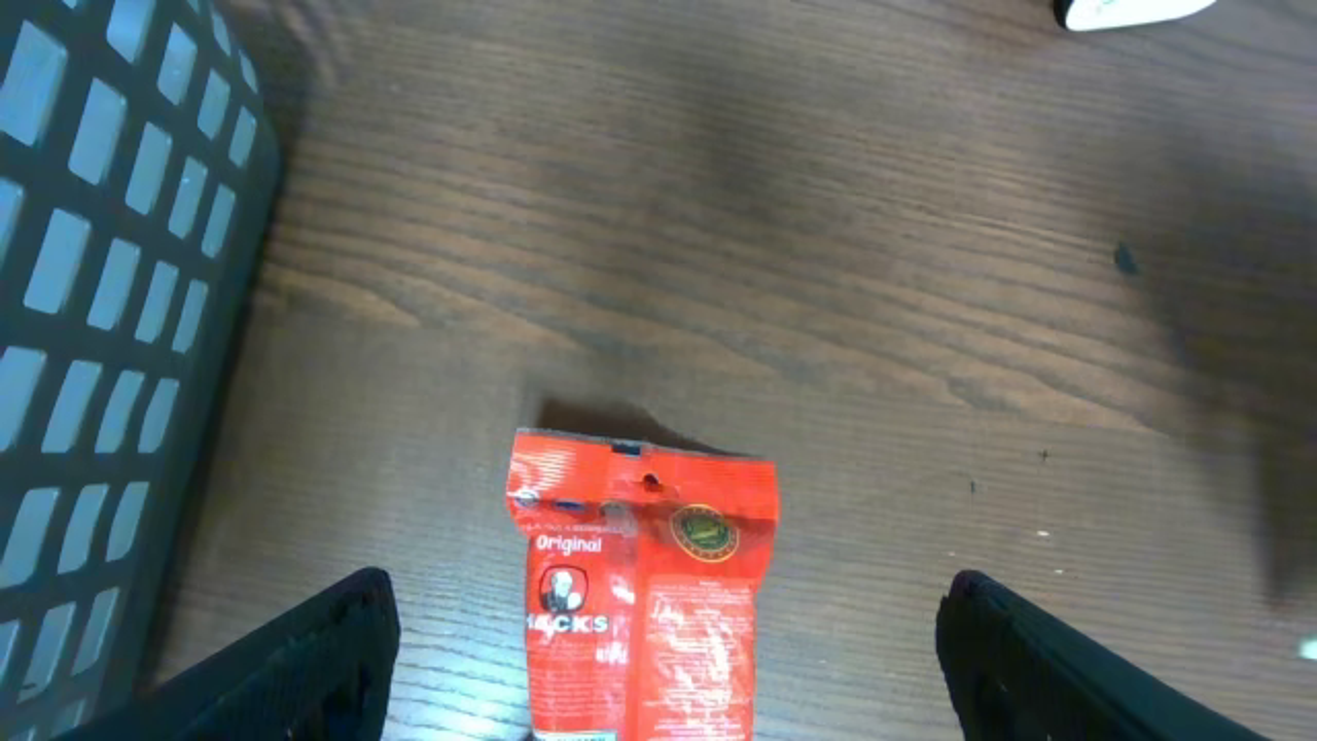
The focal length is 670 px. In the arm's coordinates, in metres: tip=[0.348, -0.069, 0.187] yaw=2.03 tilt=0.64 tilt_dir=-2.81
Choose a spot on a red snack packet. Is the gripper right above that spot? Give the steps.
Red snack packet: at (647, 521)
Where the gripper would land: (618, 536)
Offset right in the image ≈ 0.010 m
Offset up in the image ≈ 0.005 m
Image right, in the arm's axes = (cos(yaw), sin(yaw)) = (cos(2.03), sin(2.03)) = (-0.443, 0.896)
Image up, in the arm's axes = (-sin(yaw), cos(yaw)) = (-0.896, -0.443)
Move = offset right × image right + offset up × image up = 0.010 × (-0.443, 0.896) + 0.005 × (-0.896, -0.443) = (-0.009, 0.007) m
Goal = tip + move = (0.348, -0.069) + (-0.009, 0.007) = (0.339, -0.062) m
Length of the move = √((-0.009)² + 0.007²) = 0.011 m
Lined up (within 0.02 m)? 0.011 < 0.02, so yes
